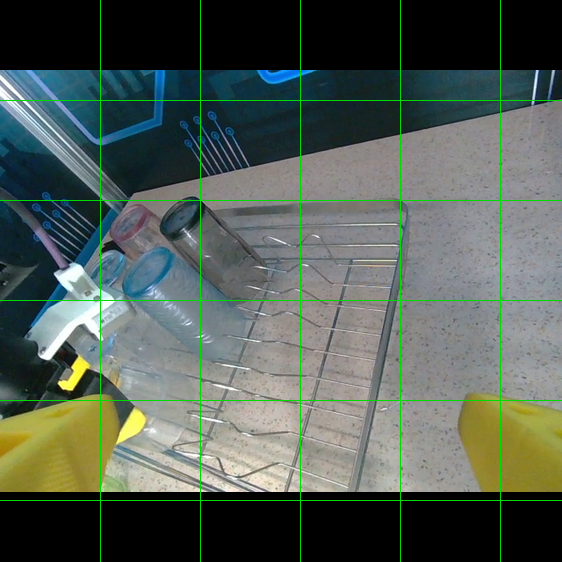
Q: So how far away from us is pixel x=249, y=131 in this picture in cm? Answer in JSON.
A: {"answer_cm": 66.5}
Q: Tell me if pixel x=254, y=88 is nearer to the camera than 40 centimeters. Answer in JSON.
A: {"answer": false}
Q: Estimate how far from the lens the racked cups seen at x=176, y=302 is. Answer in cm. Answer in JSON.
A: {"answer_cm": 36.2}
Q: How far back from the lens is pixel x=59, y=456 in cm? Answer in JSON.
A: {"answer_cm": 7.2}
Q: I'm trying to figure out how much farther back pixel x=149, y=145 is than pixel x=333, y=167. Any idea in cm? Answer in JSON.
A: {"answer_cm": 15.2}
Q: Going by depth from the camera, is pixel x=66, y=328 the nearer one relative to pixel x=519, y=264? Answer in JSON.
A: {"answer": true}
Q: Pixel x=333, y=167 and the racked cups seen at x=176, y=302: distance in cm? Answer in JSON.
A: {"answer_cm": 39.5}
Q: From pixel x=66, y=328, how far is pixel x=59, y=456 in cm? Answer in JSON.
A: {"answer_cm": 22.9}
